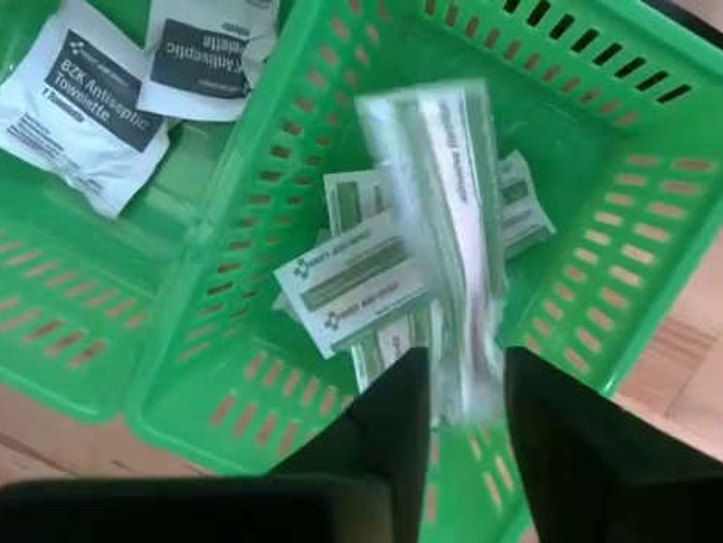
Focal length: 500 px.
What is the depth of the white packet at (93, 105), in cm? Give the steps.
True size ≈ 5.1 cm
Endpoints: (42, 168), (139, 49)
Apparent size = √((139 - 42)² + (168 - 49)²) = 154 px
Depth = focal length · true size / apparent size = 500 · 5.1 / 154 = 16.6 cm
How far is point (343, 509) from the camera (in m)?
0.036
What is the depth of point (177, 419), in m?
0.137
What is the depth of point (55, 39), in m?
0.158
